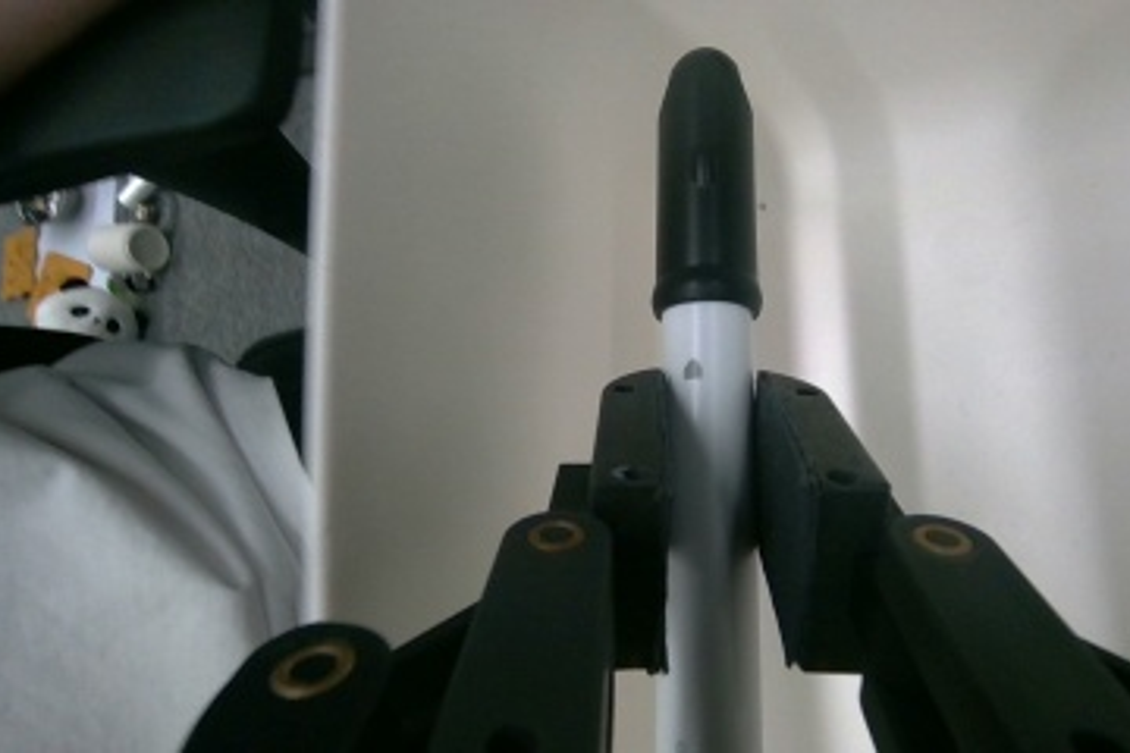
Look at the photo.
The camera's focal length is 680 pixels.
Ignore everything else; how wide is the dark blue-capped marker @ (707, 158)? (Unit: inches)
0.5 in.

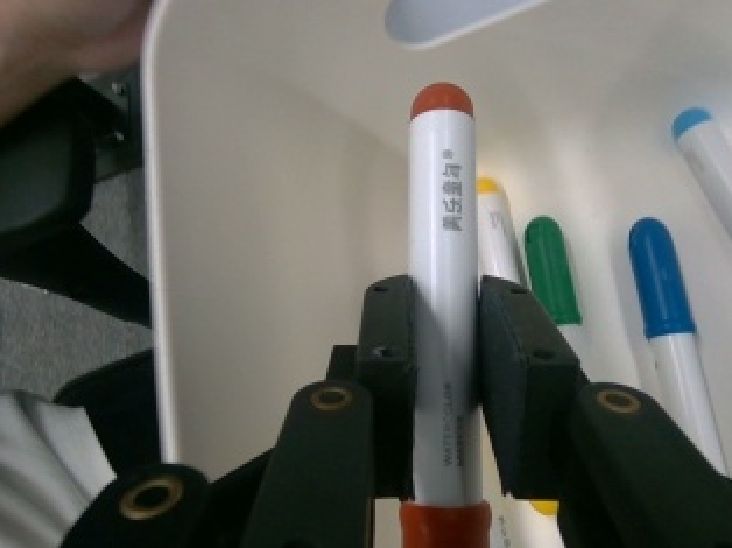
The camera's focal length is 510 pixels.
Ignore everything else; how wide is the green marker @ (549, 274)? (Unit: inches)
0.6 in.

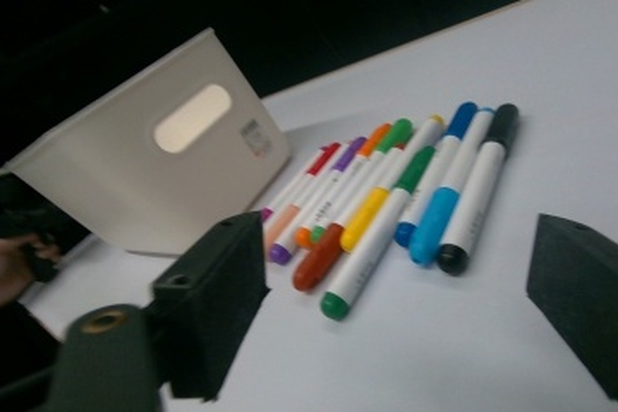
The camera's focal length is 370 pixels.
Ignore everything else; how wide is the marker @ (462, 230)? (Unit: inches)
0.6 in.

